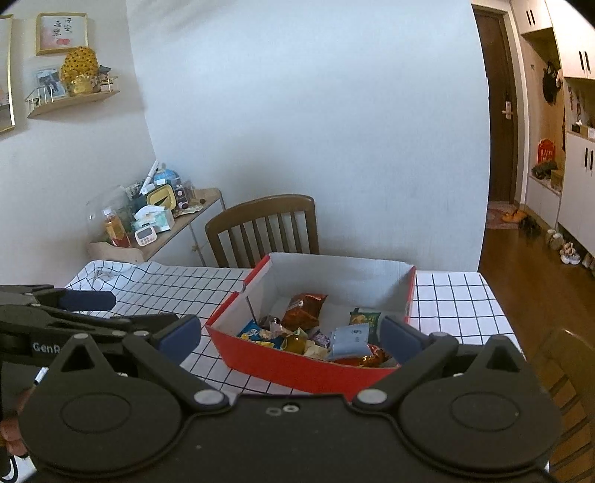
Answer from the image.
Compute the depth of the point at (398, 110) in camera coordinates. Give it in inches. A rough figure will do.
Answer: 37 inches
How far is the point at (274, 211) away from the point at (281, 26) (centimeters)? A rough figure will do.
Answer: 81 centimeters
